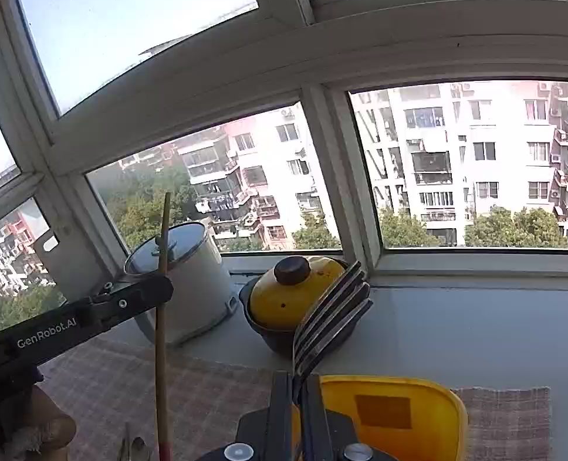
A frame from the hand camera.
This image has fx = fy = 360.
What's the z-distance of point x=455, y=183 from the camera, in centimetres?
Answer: 51.1 cm
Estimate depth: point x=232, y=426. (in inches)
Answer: 16.5 in
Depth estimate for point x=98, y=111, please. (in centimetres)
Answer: 63.9 cm
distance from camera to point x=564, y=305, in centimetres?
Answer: 41.1 cm
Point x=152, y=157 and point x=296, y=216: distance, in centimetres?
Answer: 33.7 cm
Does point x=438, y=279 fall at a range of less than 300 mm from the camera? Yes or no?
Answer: no
